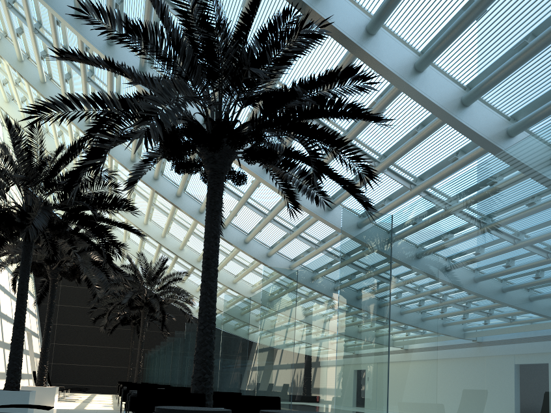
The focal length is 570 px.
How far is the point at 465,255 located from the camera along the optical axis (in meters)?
4.08

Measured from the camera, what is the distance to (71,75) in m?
19.1

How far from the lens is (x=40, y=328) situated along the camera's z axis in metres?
34.7

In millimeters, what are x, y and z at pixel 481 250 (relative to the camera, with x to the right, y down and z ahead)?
(1434, 301, 3906)

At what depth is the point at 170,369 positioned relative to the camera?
67.4 ft

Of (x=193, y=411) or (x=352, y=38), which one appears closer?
(x=193, y=411)

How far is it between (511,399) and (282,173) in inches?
273

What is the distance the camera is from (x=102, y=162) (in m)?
7.12

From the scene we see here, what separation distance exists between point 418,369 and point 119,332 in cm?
3448

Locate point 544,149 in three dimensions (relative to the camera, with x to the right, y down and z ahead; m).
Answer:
(1.63, -0.34, 3.49)

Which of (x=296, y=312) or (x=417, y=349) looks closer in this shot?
(x=417, y=349)

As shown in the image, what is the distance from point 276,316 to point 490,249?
4.30 m

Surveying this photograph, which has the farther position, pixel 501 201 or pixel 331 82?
pixel 331 82

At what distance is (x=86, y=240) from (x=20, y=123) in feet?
45.5

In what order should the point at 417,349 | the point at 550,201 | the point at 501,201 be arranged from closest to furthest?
the point at 550,201
the point at 501,201
the point at 417,349

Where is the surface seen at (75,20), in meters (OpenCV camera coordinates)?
(-4.77, -4.35, 14.68)

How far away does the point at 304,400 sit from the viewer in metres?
6.91

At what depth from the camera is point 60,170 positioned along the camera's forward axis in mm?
14034

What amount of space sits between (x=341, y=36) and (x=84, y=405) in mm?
16224

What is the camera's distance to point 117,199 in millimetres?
14311

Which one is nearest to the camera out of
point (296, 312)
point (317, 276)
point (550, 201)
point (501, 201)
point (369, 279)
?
point (550, 201)

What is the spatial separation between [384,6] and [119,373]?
1263 inches

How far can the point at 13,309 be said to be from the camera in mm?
25573
